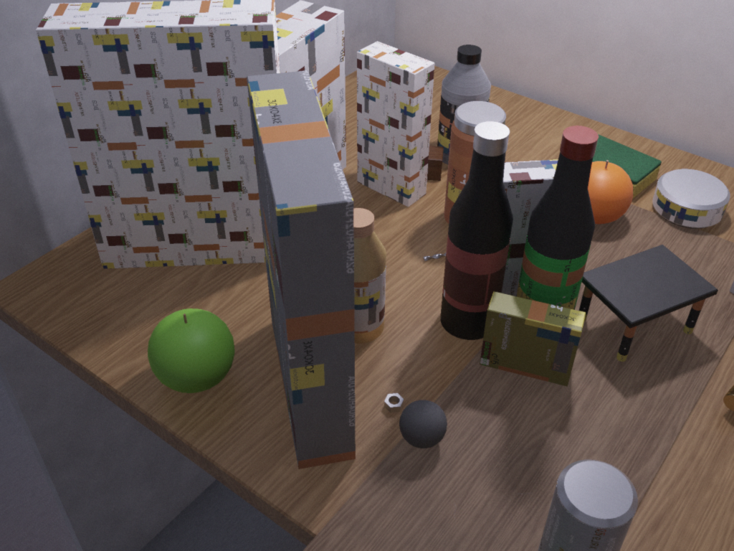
1. The ball seen at 423,424 — depth? Reply in plain English.
Looks like 68.9 cm.
2. In this image, which is closer: the bottle seen at 477,237 or the can seen at 691,198? Reply in plain English.
I'd say the bottle.
3. Based on this photo, what's the distance between the nut seen at 393,399 and the spot at 291,140? Reply in plain English.
Best guess: 29.3 cm.
4. How much distance separates the camera from the nut seen at 393,399? Reply in plain English.
Its depth is about 75.7 cm.
